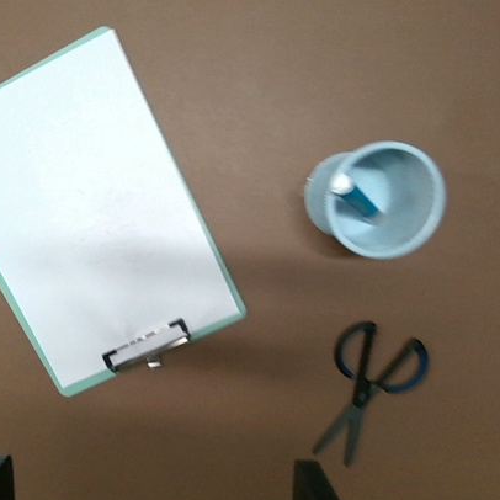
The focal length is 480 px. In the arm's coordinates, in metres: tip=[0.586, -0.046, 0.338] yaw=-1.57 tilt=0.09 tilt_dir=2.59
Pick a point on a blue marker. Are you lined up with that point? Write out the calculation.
Blue marker: at (349, 195)
Spot straight below the gripper: (190, 294)
Gap right in the picture ~ 0.133 m
Gap up in the picture ~ 0.097 m
Picture right, in the arm's axes = (cos(yaw), sin(yaw)) = (cos(-1.57), sin(-1.57)) = (0.001, -1.000)
Picture up, in the arm's axes = (-sin(yaw), cos(yaw)) = (1.000, 0.001)
Move = gap right * picture right + gap up * picture up = 0.133 * (0.001, -1.000) + 0.097 * (1.000, 0.001) = (0.097, -0.133) m
Target = tip + move = (0.586, -0.046) + (0.097, -0.133) = (0.683, -0.179) m
Length of the move = sqrt(0.097**2 + (-0.133)**2) = 0.165 m
Lined up (within 0.02 m)? 0.165 >= 0.02, so no
